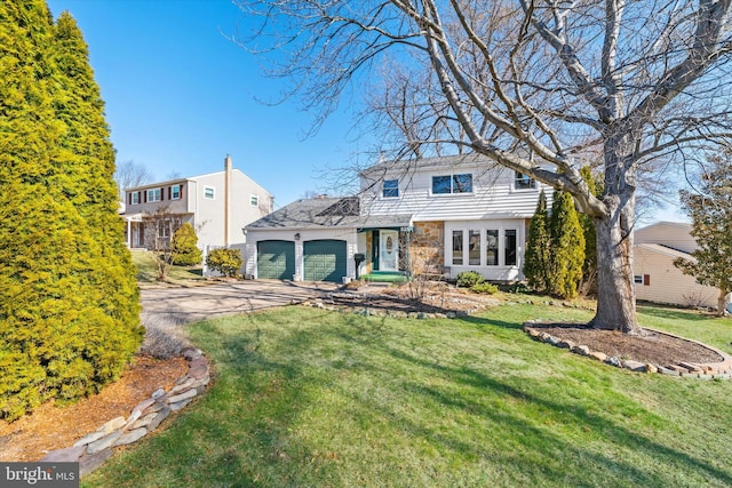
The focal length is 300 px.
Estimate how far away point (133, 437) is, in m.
2.646
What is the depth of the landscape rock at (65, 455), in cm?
233.8
